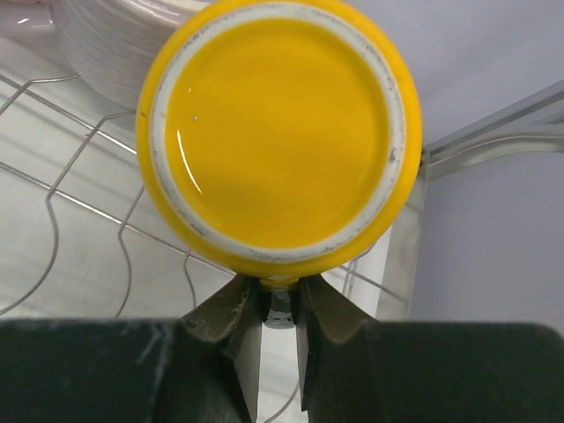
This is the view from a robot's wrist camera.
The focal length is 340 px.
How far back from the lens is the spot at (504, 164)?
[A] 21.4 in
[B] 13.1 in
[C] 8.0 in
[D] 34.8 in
[B]
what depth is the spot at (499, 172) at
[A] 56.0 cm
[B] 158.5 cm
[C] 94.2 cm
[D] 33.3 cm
[D]
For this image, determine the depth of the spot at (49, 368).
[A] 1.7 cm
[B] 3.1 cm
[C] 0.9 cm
[B]
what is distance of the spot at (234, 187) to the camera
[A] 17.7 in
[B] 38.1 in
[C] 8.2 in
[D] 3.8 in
[D]
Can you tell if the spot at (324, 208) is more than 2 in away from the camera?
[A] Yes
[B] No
[A]
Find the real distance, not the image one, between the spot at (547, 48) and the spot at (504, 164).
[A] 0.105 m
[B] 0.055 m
[A]
